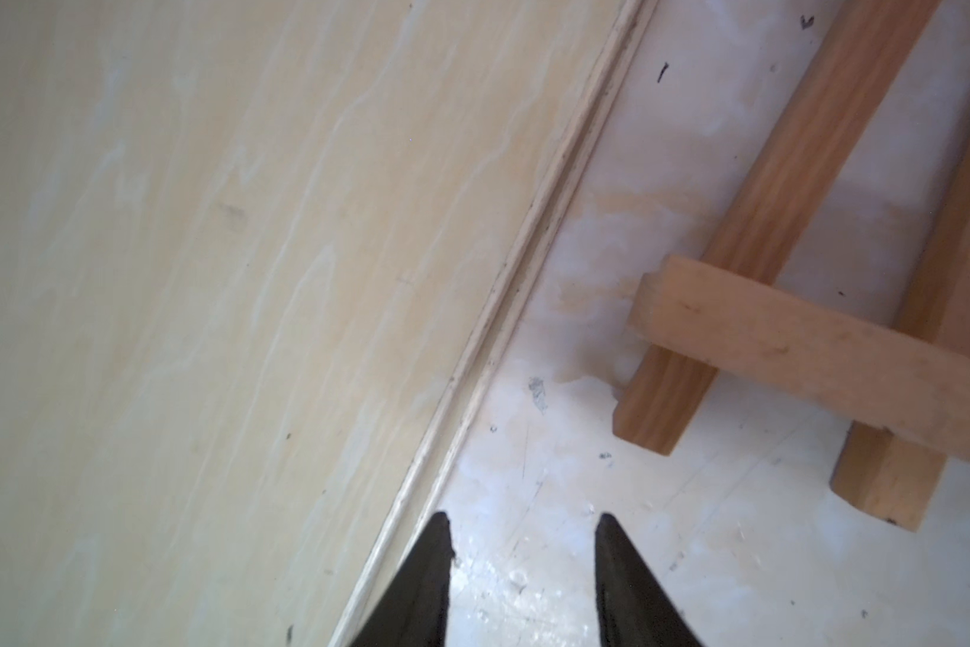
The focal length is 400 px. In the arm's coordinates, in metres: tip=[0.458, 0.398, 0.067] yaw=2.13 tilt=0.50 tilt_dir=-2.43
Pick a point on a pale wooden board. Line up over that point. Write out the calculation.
Pale wooden board: at (955, 404)
Spot straight below the gripper: (527, 466)
Offset right in the picture ≈ 0.099 m
Offset up in the picture ≈ 0.032 m
Picture right, in the arm's axes = (cos(yaw), sin(yaw)) = (cos(2.13), sin(2.13)) = (-0.531, 0.848)
Picture up, in the arm's axes = (-sin(yaw), cos(yaw)) = (-0.848, -0.531)
Move = offset right × picture right + offset up × picture up = 0.099 × (-0.531, 0.848) + 0.032 × (-0.848, -0.531) = (-0.080, 0.067) m
New position = tip + move = (0.458, 0.398) + (-0.080, 0.067) = (0.378, 0.465) m
Length of the move = √((-0.080)² + 0.067²) = 0.104 m
Lined up before moving (within 0.02 m)? 0.104 ≥ 0.02, so no
